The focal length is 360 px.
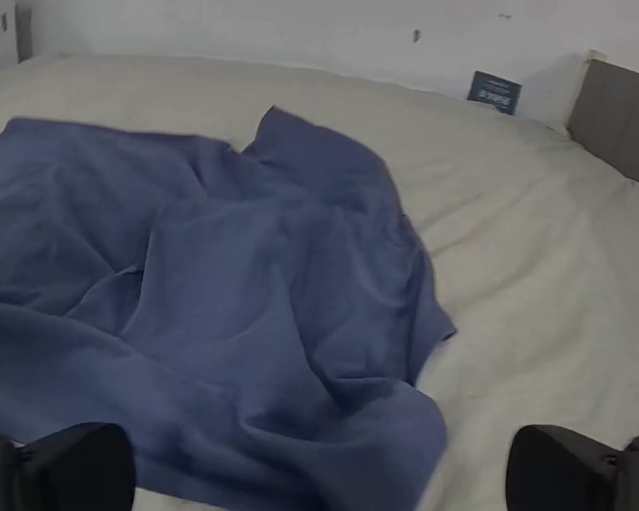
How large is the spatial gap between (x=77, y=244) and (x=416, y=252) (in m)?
0.277

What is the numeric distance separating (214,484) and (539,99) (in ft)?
4.541

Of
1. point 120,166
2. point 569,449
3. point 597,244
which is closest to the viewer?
point 569,449

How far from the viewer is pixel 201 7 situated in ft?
3.301

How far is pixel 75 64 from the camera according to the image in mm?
844

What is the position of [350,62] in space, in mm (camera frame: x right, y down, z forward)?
(102, -643, 1078)

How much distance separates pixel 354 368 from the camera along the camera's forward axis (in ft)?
0.677

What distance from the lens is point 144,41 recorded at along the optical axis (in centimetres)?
108.4

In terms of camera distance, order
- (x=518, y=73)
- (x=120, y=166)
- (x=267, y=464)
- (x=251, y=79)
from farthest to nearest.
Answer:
(x=518, y=73)
(x=251, y=79)
(x=120, y=166)
(x=267, y=464)

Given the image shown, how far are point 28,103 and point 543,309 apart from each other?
0.922 metres

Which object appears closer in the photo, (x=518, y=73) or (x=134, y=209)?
(x=134, y=209)

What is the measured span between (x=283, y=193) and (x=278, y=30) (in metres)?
0.997

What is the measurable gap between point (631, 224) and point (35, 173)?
852 millimetres

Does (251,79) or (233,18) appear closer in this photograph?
(251,79)

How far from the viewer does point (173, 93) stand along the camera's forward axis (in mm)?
614

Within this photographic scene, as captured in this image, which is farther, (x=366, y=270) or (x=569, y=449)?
(x=366, y=270)

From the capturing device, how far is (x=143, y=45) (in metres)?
1.091

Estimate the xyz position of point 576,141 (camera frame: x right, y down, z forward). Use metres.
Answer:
(0.800, -0.361, 0.897)

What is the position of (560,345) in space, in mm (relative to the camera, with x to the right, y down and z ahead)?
(200, 74, 248)

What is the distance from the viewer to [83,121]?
0.461 metres

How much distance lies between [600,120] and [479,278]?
0.932 m

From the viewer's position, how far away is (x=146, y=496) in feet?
0.480

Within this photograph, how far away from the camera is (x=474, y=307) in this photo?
27.3cm
